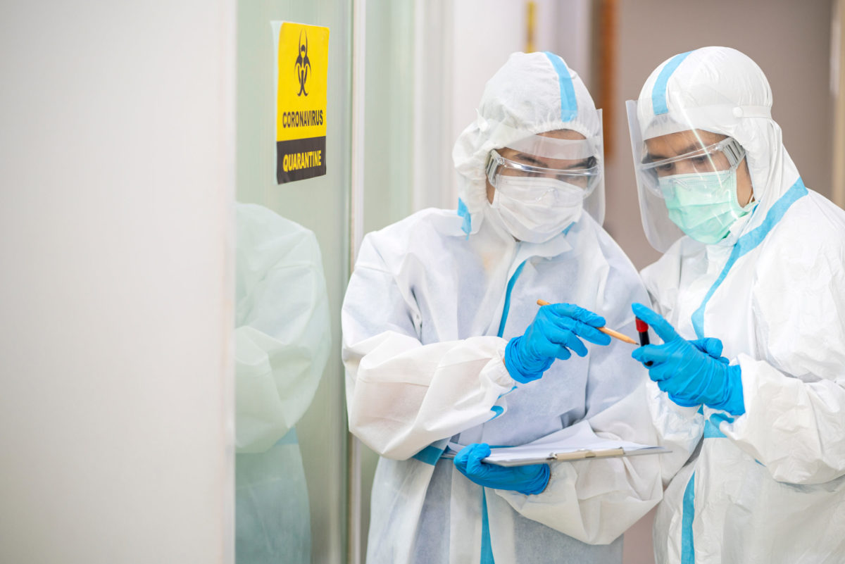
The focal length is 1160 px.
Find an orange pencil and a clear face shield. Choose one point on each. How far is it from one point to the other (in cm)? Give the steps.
Orange pencil: pixel (601, 329), depth ~ 155.6 cm
Clear face shield: pixel (684, 182), depth ~ 164.4 cm
Difference across the image ~ 24.3 cm
Depth difference = 164.4 - 155.6 = 8.8 cm
Total distance = sqrt(difference across the image**2 + depth difference**2) = sqrt(24.3**2 + 8.8**2) = 25.8 cm
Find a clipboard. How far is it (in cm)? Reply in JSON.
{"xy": [562, 448], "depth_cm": 159.2}
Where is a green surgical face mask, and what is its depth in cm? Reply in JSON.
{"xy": [704, 203], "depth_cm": 163.0}
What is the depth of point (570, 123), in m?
1.690
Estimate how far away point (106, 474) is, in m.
1.470
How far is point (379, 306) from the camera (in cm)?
170.1
